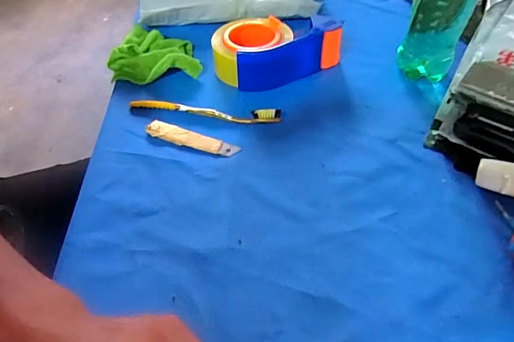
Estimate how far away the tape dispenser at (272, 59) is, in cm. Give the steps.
Edges: (212, 57), (340, 44)
Physical size parallel to the image plane ≈ 16.8 cm
Size in pixels = √((340 − 212)² + (57 − 44)²) = 129 px
Focal length ≈ 400 px
Distance from the camera = focal length × physical size / size in pixels = 400 × 16.8 / 129 = 52.1 cm
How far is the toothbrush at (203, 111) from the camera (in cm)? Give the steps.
Edges: (129, 107), (280, 117)
Physical size parallel to the image plane ≈ 18.4 cm
Size in pixels = √((280 − 129)² + (117 − 107)²) = 151 px
Distance from the camera = focal length × physical size / size in pixels = 400 × 18.4 / 151 = 48.7 cm
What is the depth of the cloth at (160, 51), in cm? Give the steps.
Edges: (108, 57), (202, 69)
Physical size parallel to the image plane ≈ 13.8 cm
Size in pixels = √((202 − 108)² + (69 − 57)²) = 95 px
Distance from the camera = focal length × physical size / size in pixels = 400 × 13.8 / 95 = 58.1 cm
